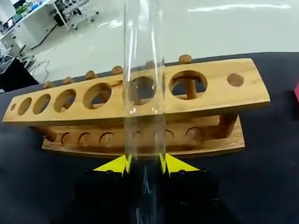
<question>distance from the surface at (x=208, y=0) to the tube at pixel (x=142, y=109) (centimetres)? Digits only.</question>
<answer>262.0</answer>
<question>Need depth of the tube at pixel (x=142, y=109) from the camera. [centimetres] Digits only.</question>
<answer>8.5</answer>
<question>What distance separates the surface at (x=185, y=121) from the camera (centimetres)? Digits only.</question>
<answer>15.5</answer>
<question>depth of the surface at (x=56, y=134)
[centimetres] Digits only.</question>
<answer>19.0</answer>
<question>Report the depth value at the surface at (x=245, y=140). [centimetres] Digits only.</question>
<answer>14.0</answer>
